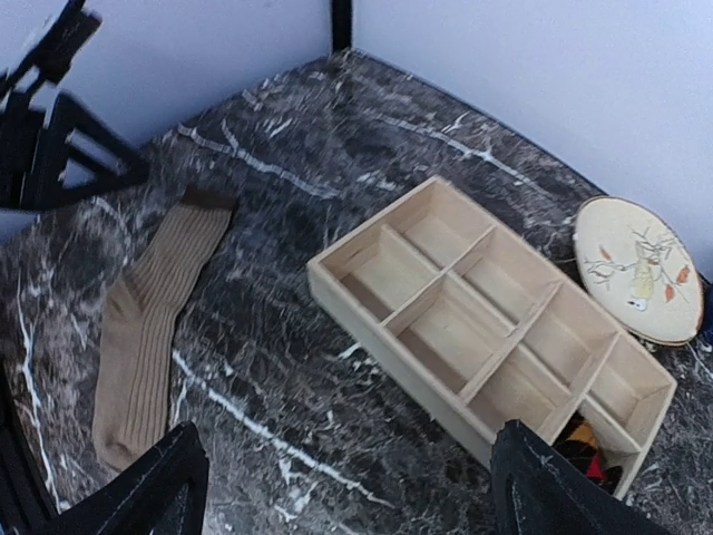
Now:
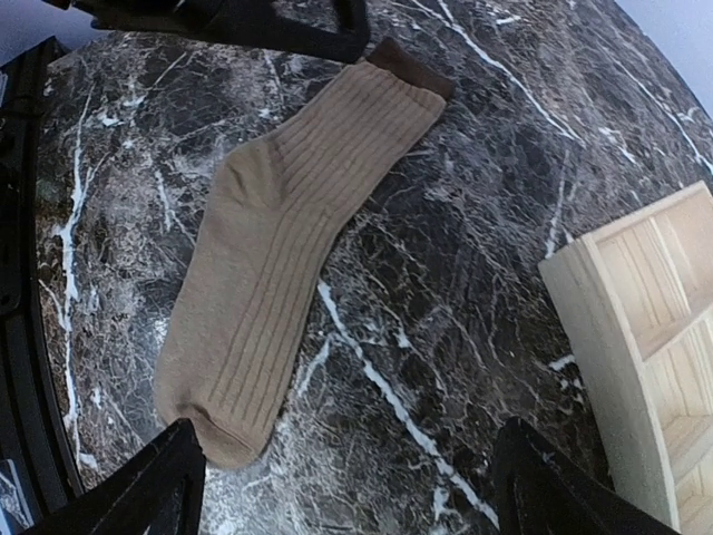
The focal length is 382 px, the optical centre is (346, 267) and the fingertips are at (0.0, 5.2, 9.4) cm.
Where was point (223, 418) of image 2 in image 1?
[134, 446]
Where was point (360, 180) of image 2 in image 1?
[184, 283]
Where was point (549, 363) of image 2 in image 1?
[338, 355]
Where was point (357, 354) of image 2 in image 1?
[202, 387]
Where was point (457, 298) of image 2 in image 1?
[257, 334]
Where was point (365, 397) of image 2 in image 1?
[214, 411]
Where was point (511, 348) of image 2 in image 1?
[305, 353]
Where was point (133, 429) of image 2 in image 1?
[87, 474]
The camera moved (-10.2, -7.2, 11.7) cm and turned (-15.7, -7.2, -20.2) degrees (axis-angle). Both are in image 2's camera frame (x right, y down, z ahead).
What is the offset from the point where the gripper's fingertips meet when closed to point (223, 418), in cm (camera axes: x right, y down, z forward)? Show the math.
In image 1: (134, 446)
Lens distortion: too large to triangulate
Depth by eye: about 19.1 cm
Right of the camera: about -6.8 cm
Down from the camera: about 8.3 cm
Offset = (right, down, depth) - fingertips = (-6.8, 8.3, 19.1) - (0.0, 5.2, 9.4) = (-6.8, 3.1, 9.7) cm
Between the fingers? no
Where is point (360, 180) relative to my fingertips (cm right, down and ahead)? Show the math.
In image 1: (184, 283)
Lens distortion: too large to triangulate
Depth by eye: about 23.4 cm
Right of the camera = (x - centre x) * depth / focal length = (360 - 346) * 23.4 / 382 = 0.9 cm
Down from the camera = (y - centre y) * depth / focal length = (180 - 267) * 23.4 / 382 = -5.3 cm
Offset = (right, down, depth) - fingertips = (0.9, -5.3, 23.4) - (0.0, 5.2, 9.4) = (0.9, -10.5, 14.0) cm
Between the fingers? no
